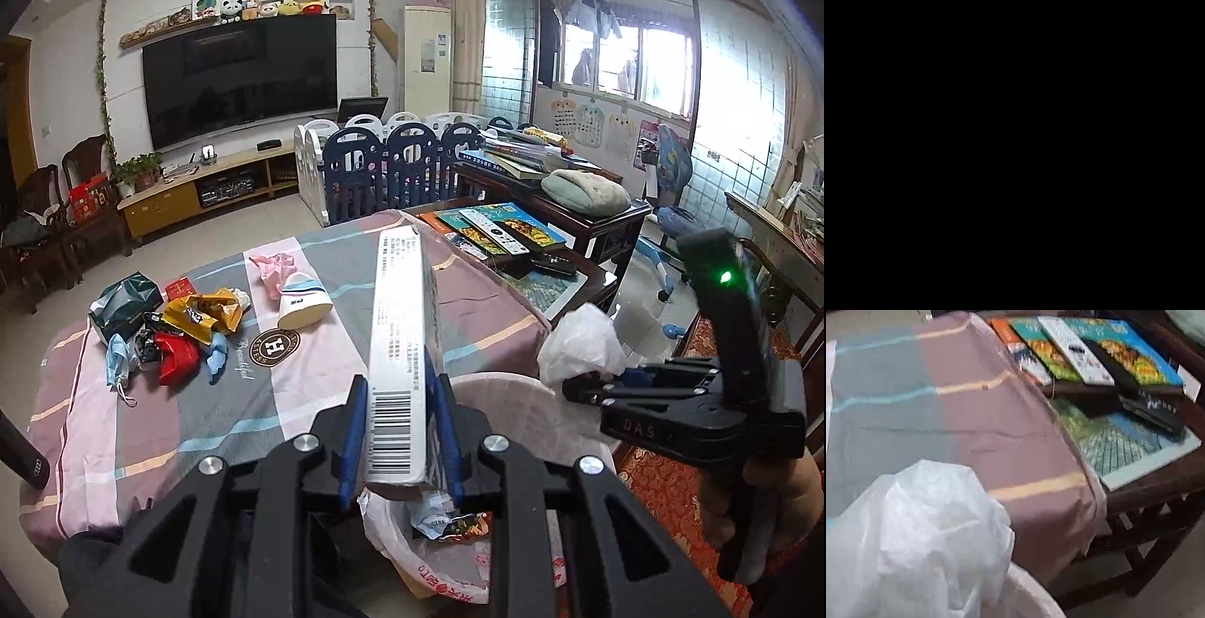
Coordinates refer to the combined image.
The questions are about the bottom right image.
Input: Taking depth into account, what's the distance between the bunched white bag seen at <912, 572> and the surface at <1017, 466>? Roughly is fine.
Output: ~31 centimetres.
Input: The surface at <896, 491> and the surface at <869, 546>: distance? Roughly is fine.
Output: ~2 centimetres.
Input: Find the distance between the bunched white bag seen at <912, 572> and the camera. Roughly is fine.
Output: ~7 centimetres.
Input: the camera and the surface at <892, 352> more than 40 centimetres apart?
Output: Yes.
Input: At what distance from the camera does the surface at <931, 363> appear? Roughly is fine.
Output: ~54 centimetres.
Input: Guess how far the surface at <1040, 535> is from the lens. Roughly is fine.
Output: ~35 centimetres.
